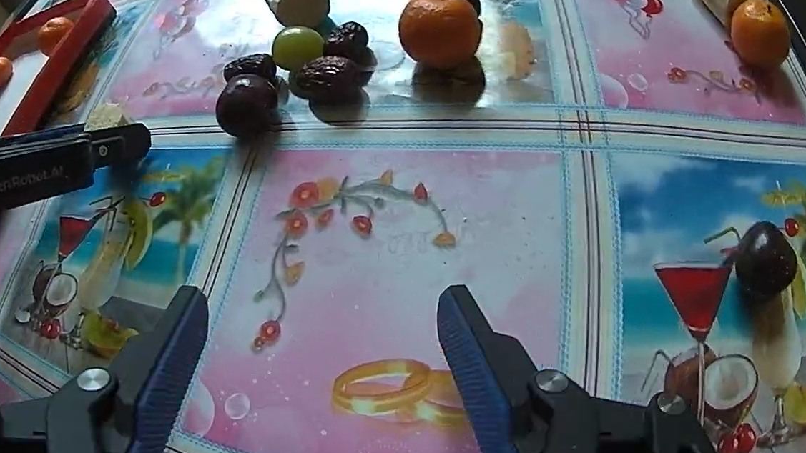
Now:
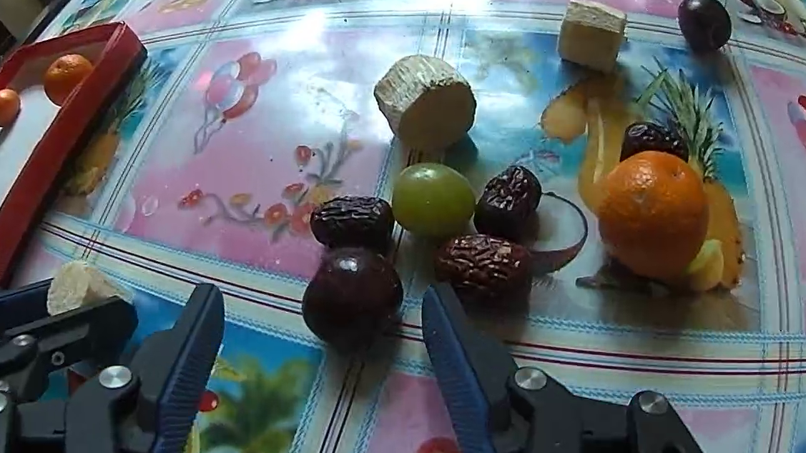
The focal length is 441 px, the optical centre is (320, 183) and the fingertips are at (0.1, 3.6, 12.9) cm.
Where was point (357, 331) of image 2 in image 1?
[249, 124]
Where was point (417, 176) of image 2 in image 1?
[285, 33]
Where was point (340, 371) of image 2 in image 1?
[243, 156]
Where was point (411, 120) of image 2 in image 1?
[284, 8]
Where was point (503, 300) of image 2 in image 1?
[343, 96]
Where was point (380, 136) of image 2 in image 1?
[273, 28]
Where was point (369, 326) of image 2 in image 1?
[258, 123]
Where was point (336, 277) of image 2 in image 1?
[232, 89]
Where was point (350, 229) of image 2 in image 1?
[245, 68]
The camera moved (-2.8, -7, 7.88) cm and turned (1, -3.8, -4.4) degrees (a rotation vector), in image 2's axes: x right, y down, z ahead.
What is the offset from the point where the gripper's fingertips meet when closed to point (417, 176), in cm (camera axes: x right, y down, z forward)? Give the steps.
In image 1: (285, 33)
Lens distortion: too large to triangulate
Estimated depth: about 13.5 cm
Right of the camera = (x - centre x) * depth / focal length = (417 - 320) * 13.5 / 441 = 3.0 cm
Down from the camera = (y - centre y) * depth / focal length = (176 - 183) * 13.5 / 441 = -0.2 cm
From the fingertips = (right, down, depth) - fingertips = (3.0, -0.2, 13.5) - (0.1, 3.6, 12.9) = (2.9, -3.8, 0.6) cm
Between the fingers? no
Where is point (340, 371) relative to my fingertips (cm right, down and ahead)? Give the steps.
In image 1: (243, 156)
Lens distortion: small
With the camera's turn undone = (243, 156) rotated by (-1, 3.8, 4.4) degrees = (275, 159)
Parallax in y = 159 - 371 = -212 px
Pixels from centre = 159 - 183 = -24 px
Depth = (focal length * move down - pixels from centre * move ahead) / parallax = (441 * (-7) - (-24) * 7.88) / (-212) = (-3087 - (-189.12)) / (-212) = -2897.88 / (-212) = 13.7 cm
Right of the camera: about 0.6 cm
Down from the camera: about 6.3 cm
From the fingertips = (right, down, depth) - fingertips = (0.6, 6.3, 13.7) - (0.1, 3.6, 12.9) = (0.5, 2.7, 0.8) cm
Between the fingers? no
